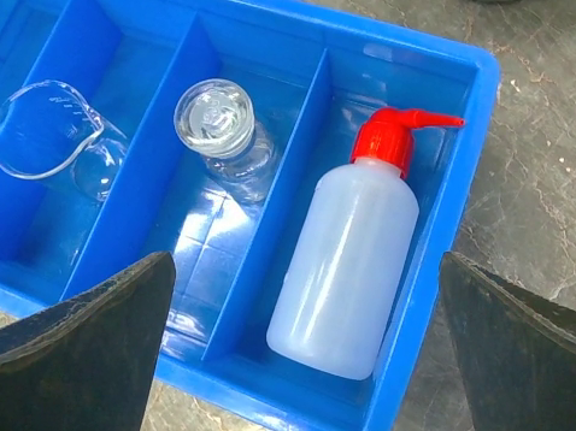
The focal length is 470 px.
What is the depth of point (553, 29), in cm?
32.0
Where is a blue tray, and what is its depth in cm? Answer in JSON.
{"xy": [28, 9], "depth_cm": 35.0}
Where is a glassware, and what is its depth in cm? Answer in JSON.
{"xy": [46, 135], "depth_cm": 30.3}
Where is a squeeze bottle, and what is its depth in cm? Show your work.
Position in the image: (341, 281)
Opposite edges: (312, 366), (405, 111)
Apparent size = sqrt((405 - 312)^2 + (366 - 111)^2) = 271 px
Physical size: about 14.3 cm
Depth = focal length * physical size / apparent size = 470 * 14.3 / 271 = 24.8 cm
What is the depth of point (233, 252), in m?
0.30
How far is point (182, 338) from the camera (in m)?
0.28
